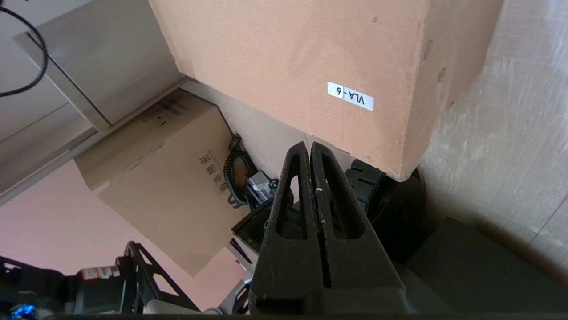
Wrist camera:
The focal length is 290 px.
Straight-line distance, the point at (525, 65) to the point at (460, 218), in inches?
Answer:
9.8 inches
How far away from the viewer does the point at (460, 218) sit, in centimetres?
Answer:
42.3 centimetres
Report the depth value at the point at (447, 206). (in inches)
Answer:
16.8 inches
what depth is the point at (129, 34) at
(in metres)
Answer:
0.691 metres
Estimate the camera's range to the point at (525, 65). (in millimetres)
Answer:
245 millimetres
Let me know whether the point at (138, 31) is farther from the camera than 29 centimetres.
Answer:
yes
